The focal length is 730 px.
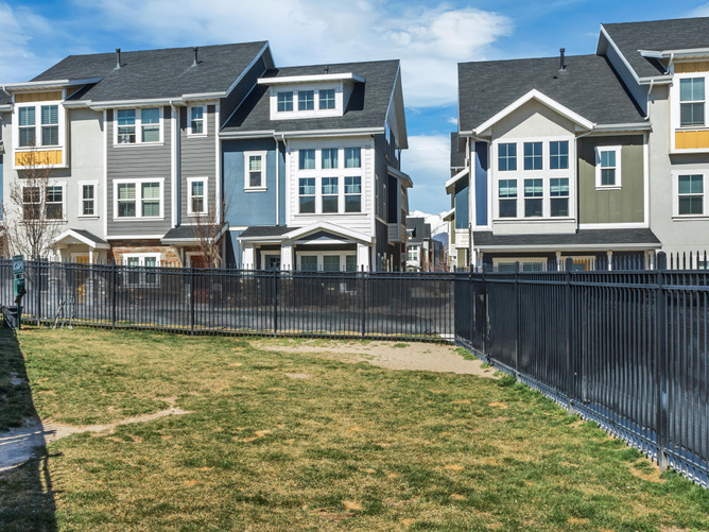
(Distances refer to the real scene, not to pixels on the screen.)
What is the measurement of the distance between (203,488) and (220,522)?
94 centimetres

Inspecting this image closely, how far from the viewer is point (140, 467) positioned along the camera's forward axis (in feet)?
23.2

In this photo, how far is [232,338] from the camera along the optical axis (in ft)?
65.7

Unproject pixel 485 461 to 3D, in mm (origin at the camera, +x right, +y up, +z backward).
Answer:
(1347, -2030, -7783)

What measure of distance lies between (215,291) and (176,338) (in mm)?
1910

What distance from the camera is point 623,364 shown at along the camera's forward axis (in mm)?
8456

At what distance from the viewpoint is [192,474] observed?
22.6 feet

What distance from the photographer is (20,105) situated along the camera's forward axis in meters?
32.7

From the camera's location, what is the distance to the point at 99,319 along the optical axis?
20.9 metres

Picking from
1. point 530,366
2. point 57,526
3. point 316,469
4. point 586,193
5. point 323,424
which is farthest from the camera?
point 586,193

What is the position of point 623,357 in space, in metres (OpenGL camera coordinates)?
(2.96, -1.01, -8.43)

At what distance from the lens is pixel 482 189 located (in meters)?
30.4

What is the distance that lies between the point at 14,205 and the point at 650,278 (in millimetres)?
31334

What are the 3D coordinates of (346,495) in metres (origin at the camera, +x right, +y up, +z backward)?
(-0.08, -2.00, -6.43)

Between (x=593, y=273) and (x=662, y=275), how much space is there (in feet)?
5.99

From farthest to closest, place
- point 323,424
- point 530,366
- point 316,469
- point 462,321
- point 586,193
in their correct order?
point 586,193
point 462,321
point 530,366
point 323,424
point 316,469

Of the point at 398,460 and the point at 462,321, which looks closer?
the point at 398,460

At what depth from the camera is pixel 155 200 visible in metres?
32.1

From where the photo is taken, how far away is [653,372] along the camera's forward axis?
25.2 feet

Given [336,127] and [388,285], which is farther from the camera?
[336,127]

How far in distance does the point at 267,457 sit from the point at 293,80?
26.1m

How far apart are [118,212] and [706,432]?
1154 inches

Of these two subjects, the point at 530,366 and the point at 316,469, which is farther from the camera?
the point at 530,366
